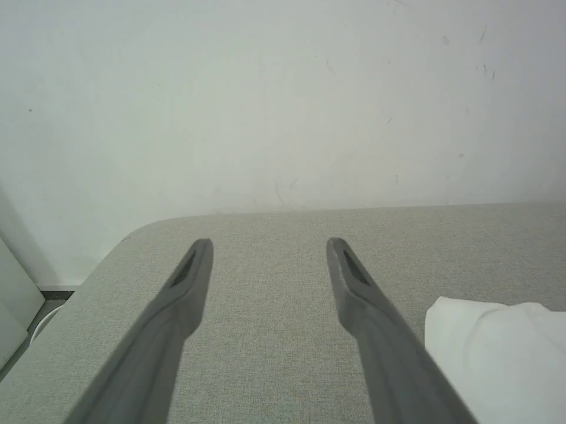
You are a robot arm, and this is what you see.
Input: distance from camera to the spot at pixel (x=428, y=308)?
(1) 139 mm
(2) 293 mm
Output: (2)
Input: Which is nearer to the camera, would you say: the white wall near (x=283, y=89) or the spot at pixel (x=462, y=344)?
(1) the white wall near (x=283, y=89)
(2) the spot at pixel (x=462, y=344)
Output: (2)
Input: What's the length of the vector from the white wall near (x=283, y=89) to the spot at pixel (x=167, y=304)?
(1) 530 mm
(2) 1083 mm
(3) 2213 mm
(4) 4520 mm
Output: (1)
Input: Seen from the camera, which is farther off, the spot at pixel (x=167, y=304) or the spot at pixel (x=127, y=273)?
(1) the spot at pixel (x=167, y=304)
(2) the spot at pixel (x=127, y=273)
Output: (2)
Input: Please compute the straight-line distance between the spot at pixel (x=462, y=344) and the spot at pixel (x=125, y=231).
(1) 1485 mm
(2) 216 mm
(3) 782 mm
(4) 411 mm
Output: (3)
